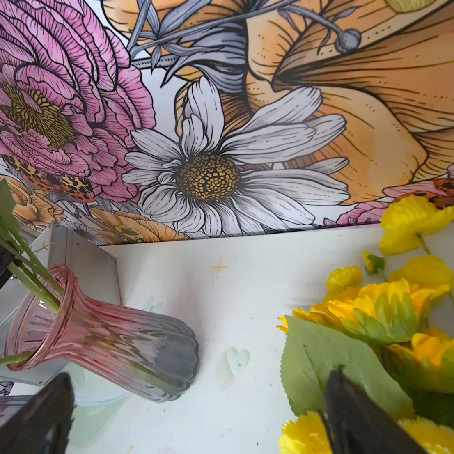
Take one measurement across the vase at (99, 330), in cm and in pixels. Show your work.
True size ≈ 22.5 cm
Opposite edges: (16, 312), (197, 352)
Size in pixels = sqrt((197 - 16)^2 + (352 - 312)^2) = 185 px
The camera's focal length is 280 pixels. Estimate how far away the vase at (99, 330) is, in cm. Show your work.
Depth = focal length * true size / size in pixels = 280 * 22.5 / 185 = 34.1 cm
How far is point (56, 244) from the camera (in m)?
0.510
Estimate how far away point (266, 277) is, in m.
0.387
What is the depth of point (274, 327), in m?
0.347
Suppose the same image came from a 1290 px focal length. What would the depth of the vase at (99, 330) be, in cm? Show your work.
Depth = focal length * true size / size in pixels = 1290 * 22.5 / 185 = 156.9 cm
